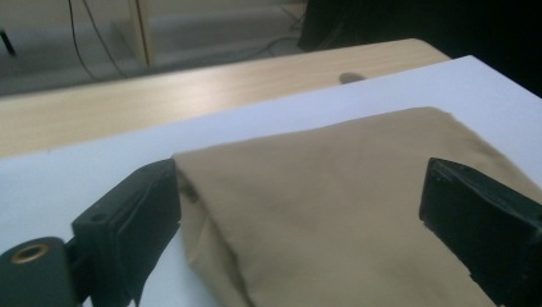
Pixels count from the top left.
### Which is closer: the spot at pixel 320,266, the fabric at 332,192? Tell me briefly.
The spot at pixel 320,266 is the nearer one.

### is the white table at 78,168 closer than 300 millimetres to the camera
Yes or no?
Yes.

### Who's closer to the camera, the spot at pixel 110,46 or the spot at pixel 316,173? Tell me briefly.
The spot at pixel 316,173 is closer to the camera.

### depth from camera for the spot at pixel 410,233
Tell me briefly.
The depth is 192 millimetres.

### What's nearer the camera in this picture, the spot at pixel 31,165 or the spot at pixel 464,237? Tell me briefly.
The spot at pixel 464,237 is closer to the camera.

